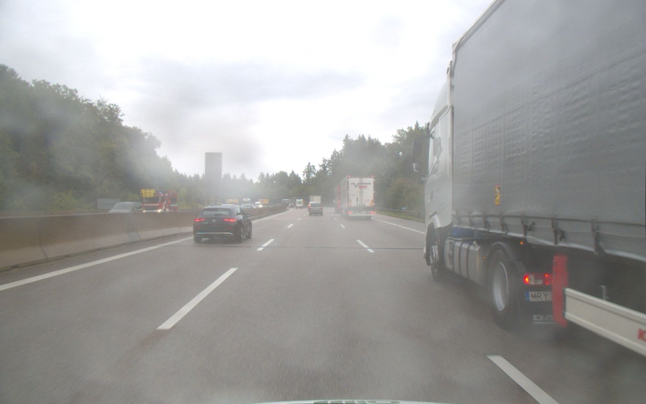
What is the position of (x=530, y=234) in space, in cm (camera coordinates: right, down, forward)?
(205, 35, 553)

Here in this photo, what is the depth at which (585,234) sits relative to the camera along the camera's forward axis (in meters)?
4.65

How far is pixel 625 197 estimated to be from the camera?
4.10 metres

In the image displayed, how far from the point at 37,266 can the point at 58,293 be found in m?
3.53

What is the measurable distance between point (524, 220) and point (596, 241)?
1.26 meters

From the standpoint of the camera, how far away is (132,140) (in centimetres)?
6269

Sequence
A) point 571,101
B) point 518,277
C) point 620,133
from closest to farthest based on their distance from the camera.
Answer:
point 620,133 → point 571,101 → point 518,277

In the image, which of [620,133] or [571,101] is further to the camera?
[571,101]

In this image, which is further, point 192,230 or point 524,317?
point 192,230

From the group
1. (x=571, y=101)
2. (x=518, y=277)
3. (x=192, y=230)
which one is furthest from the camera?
(x=192, y=230)

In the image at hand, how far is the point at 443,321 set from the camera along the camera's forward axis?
7145mm

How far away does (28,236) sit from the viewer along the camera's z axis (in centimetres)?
1206

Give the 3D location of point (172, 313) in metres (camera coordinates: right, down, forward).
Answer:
(-2.13, 1.50, 7.42)

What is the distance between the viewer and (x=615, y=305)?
205 inches

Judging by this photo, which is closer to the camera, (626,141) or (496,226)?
(626,141)

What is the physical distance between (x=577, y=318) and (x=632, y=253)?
1645mm

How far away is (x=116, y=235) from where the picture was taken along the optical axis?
17197mm

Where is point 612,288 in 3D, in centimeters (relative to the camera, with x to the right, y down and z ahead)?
(233, 70, 445)

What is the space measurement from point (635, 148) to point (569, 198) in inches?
43.9

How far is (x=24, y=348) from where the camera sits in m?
5.55

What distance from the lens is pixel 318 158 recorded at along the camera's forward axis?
5049 cm

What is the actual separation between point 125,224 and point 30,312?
10736mm

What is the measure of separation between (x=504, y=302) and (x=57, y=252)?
11.2 m
